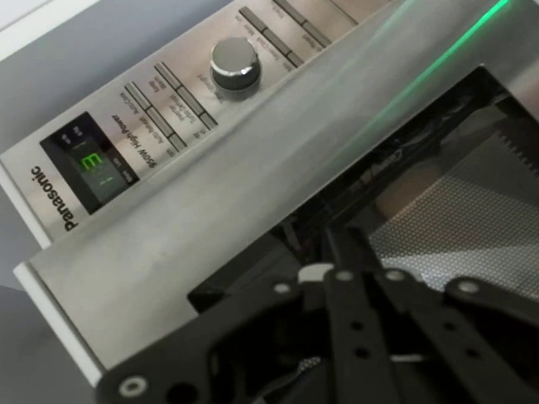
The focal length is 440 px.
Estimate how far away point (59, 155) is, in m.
0.249
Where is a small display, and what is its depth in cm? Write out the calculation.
Location: (98, 174)
Edge pixels: (65, 178), (112, 144)
Size in the image = √((112 - 65)² + (178 - 144)²) = 58 px
True size ≈ 3.2 cm
Depth = focal length · true size / size in the image = 440 · 3.2 / 58 = 24.3 cm
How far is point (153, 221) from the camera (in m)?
0.201
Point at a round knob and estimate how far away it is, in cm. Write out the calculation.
Location: (235, 62)
Edge pixels: (236, 37), (236, 91)
Size in the image = 91 - 37 = 54 px
True size ≈ 3.0 cm
Depth = focal length · true size / size in the image = 440 · 3.0 / 54 = 24.4 cm
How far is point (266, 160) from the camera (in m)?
0.214
